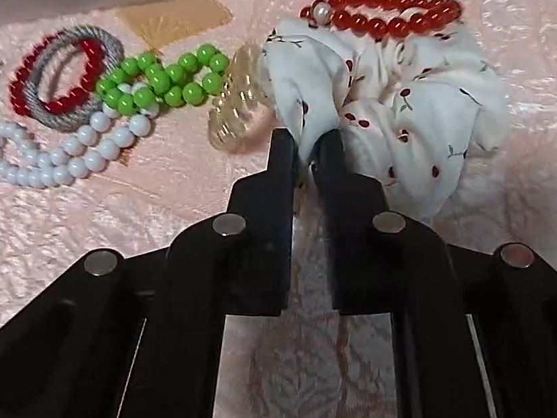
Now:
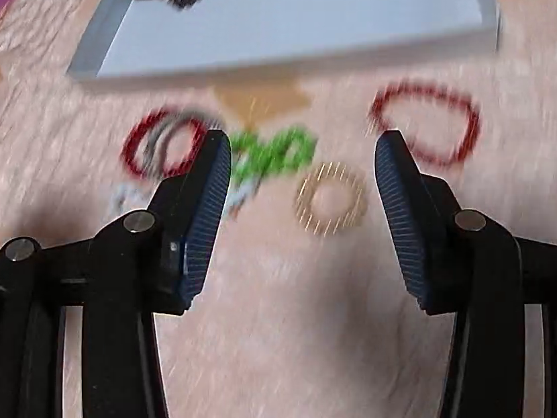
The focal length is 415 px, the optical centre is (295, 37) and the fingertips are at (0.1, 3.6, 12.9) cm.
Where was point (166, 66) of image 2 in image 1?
out of view
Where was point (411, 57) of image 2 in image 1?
out of view
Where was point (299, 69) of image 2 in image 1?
out of view
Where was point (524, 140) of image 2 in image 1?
[520, 59]
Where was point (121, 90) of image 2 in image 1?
[22, 17]
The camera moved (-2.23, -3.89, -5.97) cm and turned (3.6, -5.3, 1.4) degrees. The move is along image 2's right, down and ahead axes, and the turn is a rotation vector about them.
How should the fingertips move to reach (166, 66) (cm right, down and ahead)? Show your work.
Same point in image 1: out of view, so can't triangulate
Depth ≈ 32.7 cm
Right of the camera ≈ -10.6 cm
Down from the camera ≈ 2.3 cm
From the fingertips = (right, down, depth) - fingertips = (-10.6, 2.3, 32.7) - (0.1, 3.6, 12.9) = (-10.7, -1.3, 19.8) cm
Between the fingers? no
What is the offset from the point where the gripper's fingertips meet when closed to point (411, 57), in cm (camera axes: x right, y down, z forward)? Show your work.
Same point in image 1: out of view, so can't triangulate
Depth ≈ 24.6 cm
Right of the camera ≈ 7.1 cm
Down from the camera ≈ 1.2 cm
From the fingertips = (right, down, depth) - fingertips = (7.1, 1.2, 24.6) - (0.1, 3.6, 12.9) = (7.0, -2.4, 11.7) cm
Between the fingers? no
